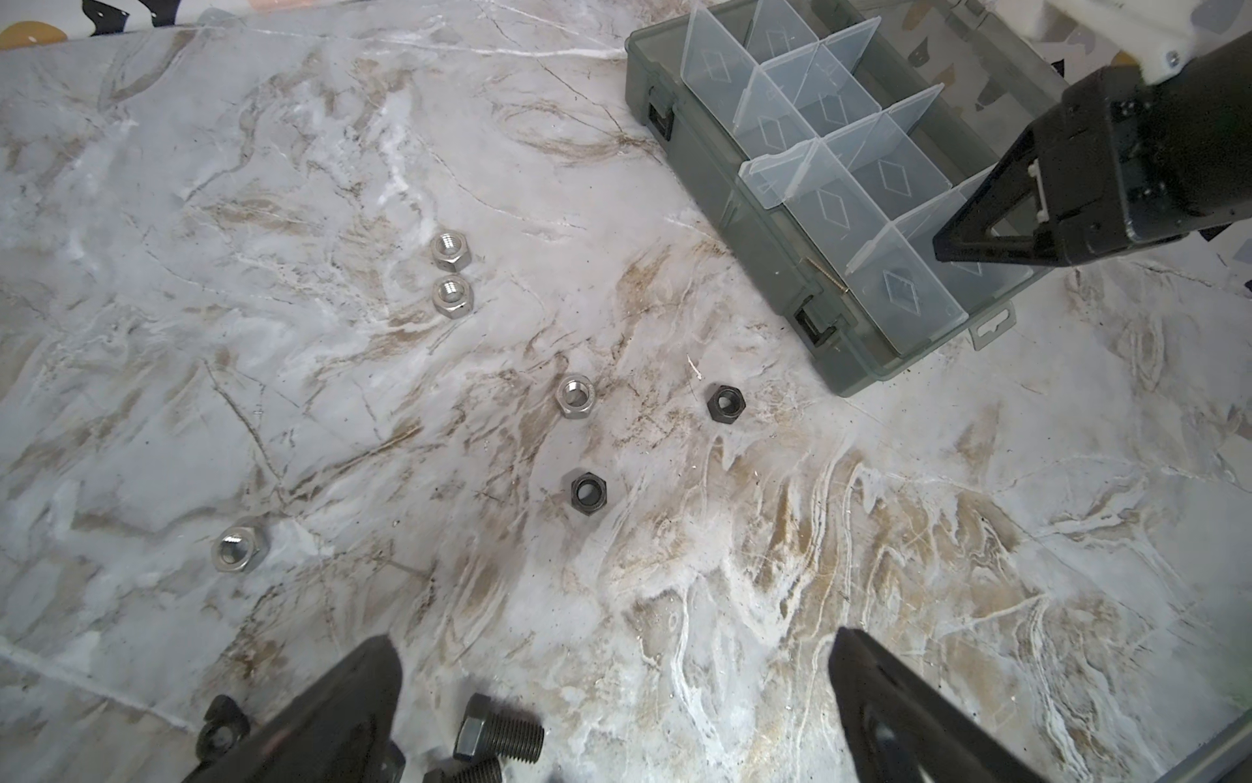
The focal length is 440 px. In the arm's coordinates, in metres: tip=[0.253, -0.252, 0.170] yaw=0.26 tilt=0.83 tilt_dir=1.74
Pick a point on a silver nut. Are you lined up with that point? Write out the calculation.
Silver nut: pixel (450, 248)
Where the gripper would land, going straight down: (583, 622)
Offset right in the image ≈ -0.098 m
Offset up in the image ≈ 0.224 m
Image right, in the arm's axes = (cos(yaw), sin(yaw)) = (cos(0.26), sin(0.26)) = (0.966, 0.257)
Image up, in the arm's axes = (-sin(yaw), cos(yaw)) = (-0.257, 0.966)
Move = offset right · image right + offset up · image up = -0.098 · (0.966, 0.257) + 0.224 · (-0.257, 0.966) = (-0.152, 0.191) m
Goal = tip + move = (0.253, -0.252) + (-0.152, 0.191) = (0.101, -0.061) m
Distance to move = √((-0.152)² + 0.191²) = 0.244 m
Lined up (within 0.02 m)? 0.244 ≥ 0.02, so no
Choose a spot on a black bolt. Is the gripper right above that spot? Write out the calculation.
Black bolt: pixel (493, 735)
Where the gripper would land, going straight down: (583, 622)
Offset right in the image ≈ -0.043 m
Offset up in the image ≈ -0.044 m
Image right, in the arm's axes = (cos(yaw), sin(yaw)) = (cos(0.26), sin(0.26)) = (0.966, 0.257)
Image up, in the arm's axes = (-sin(yaw), cos(yaw)) = (-0.257, 0.966)
Move = offset right · image right + offset up · image up = -0.043 · (0.966, 0.257) + (-0.044) · (-0.257, 0.966) = (-0.030, -0.054) m
Goal = tip + move = (0.253, -0.252) + (-0.030, -0.054) = (0.223, -0.306) m
Distance to move = √((-0.030)² + (-0.054)²) = 0.062 m
Lined up (within 0.02 m)? 0.062 ≥ 0.02, so no
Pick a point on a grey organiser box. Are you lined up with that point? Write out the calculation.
Grey organiser box: pixel (823, 156)
Where the gripper would land, going straight down: (583, 622)
Offset right in the image ≈ 0.155 m
Offset up in the image ≈ 0.272 m
Image right, in the arm's axes = (cos(yaw), sin(yaw)) = (cos(0.26), sin(0.26)) = (0.966, 0.257)
Image up, in the arm's axes = (-sin(yaw), cos(yaw)) = (-0.257, 0.966)
Move = offset right · image right + offset up · image up = 0.155 · (0.966, 0.257) + 0.272 · (-0.257, 0.966) = (0.080, 0.303) m
Goal = tip + move = (0.253, -0.252) + (0.080, 0.303) = (0.333, 0.051) m
Distance to move = √(0.080² + 0.303²) = 0.313 m
Lined up (within 0.02 m)? 0.313 ≥ 0.02, so no
